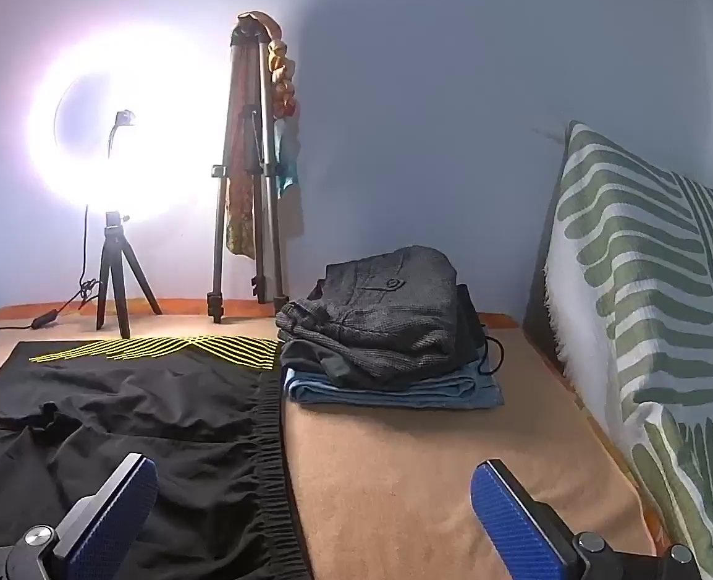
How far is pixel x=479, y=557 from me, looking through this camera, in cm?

26.1 centimetres, roughly.

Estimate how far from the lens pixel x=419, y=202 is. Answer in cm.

Maybe 67.1 centimetres.

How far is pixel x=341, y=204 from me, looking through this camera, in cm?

About 66.1 centimetres.

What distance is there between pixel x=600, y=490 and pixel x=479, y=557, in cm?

18.8 centimetres

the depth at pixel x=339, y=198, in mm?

Approximately 657 millimetres.

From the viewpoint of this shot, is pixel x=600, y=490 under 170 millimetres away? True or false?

False

